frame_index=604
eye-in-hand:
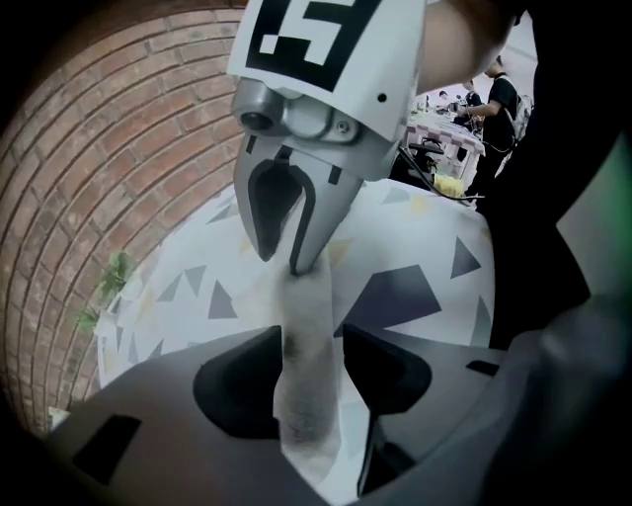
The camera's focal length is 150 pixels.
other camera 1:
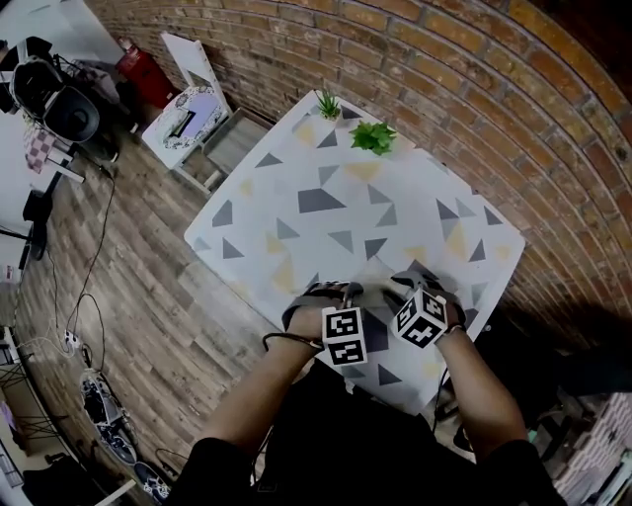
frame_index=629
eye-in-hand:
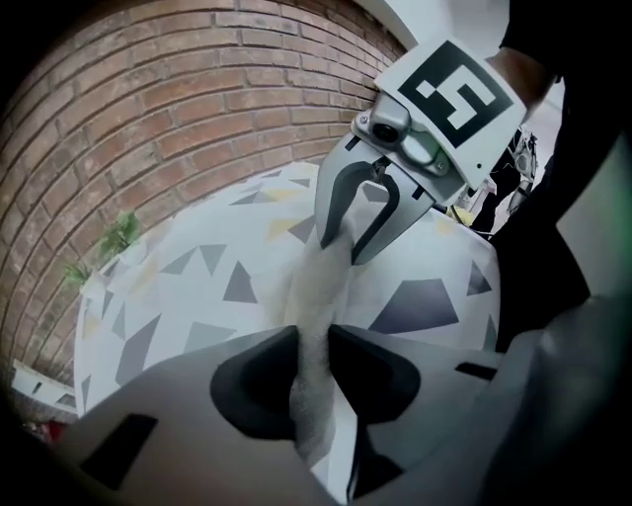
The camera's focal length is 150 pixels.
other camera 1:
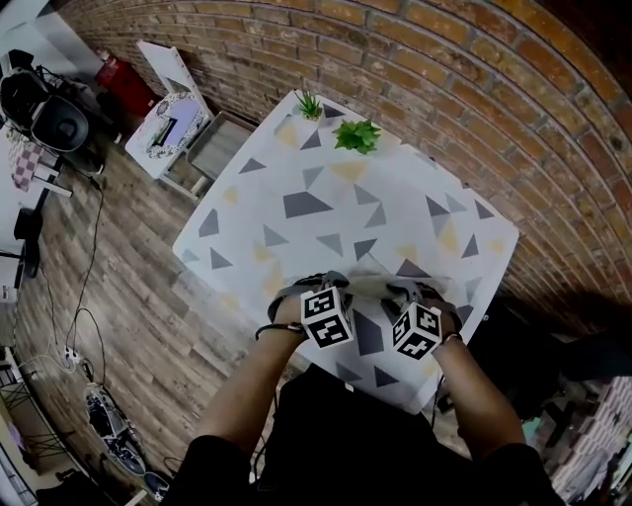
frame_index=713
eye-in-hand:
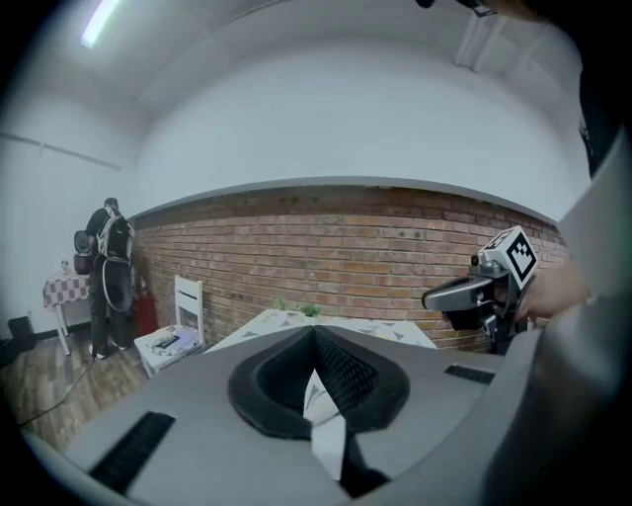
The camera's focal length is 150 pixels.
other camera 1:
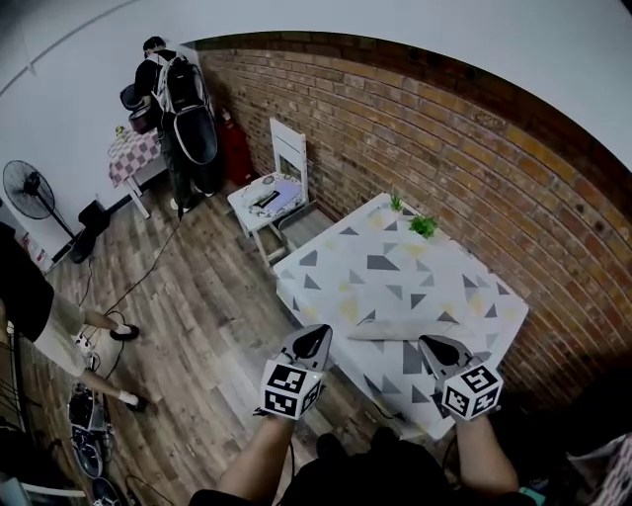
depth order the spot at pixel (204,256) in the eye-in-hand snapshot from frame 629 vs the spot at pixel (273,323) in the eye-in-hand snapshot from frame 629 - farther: the spot at pixel (204,256) in the eye-in-hand snapshot from frame 629
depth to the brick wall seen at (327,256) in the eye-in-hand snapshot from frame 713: 0.754 metres
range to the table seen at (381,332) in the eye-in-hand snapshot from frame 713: 0.572 metres
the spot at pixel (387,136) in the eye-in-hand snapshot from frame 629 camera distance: 0.082 metres
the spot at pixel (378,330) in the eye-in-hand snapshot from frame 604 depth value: 0.075 metres
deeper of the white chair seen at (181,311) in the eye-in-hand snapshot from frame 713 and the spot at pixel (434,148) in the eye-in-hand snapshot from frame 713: the white chair seen at (181,311) in the eye-in-hand snapshot from frame 713
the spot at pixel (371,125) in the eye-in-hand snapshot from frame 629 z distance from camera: 0.080 metres
